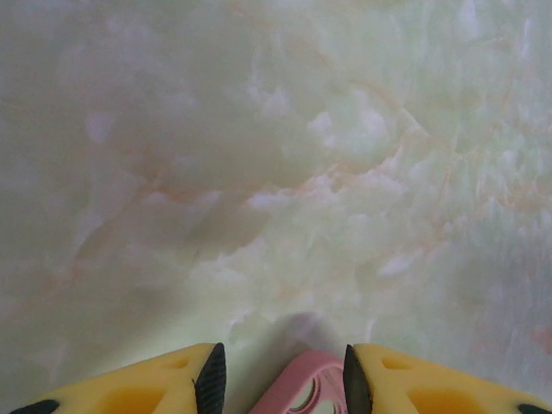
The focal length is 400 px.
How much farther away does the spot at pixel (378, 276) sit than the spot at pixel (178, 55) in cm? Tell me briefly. Approximately 5.4 cm.
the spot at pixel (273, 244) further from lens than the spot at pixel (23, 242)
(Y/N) Y
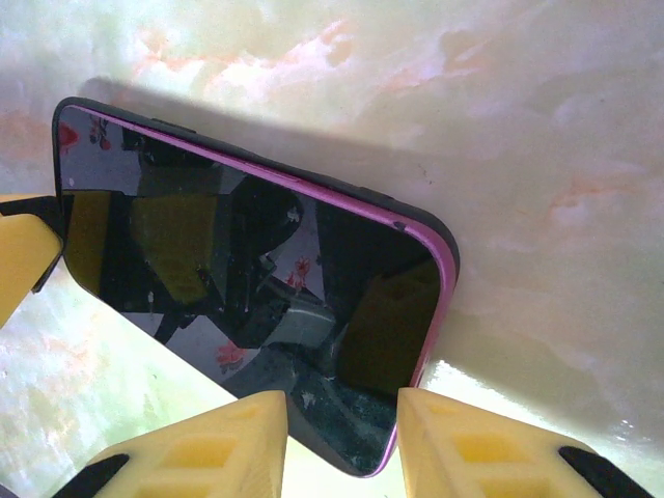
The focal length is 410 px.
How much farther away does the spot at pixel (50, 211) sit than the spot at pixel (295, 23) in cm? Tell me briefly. Approximately 5.5 cm.
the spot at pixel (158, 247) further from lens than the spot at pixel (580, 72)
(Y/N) Y
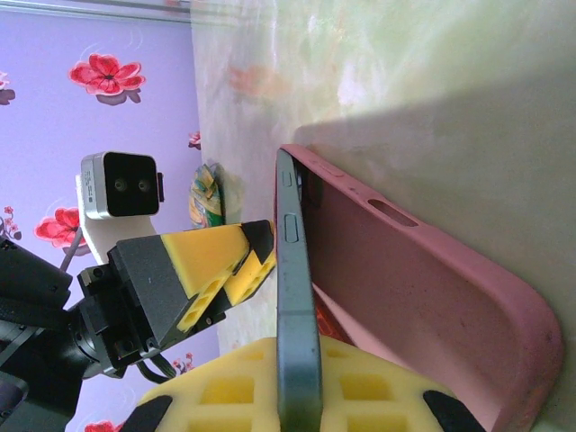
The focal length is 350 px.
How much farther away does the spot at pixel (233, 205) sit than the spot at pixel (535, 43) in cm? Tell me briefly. Approximately 30.0 cm.
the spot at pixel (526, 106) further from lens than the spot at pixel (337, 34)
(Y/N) N
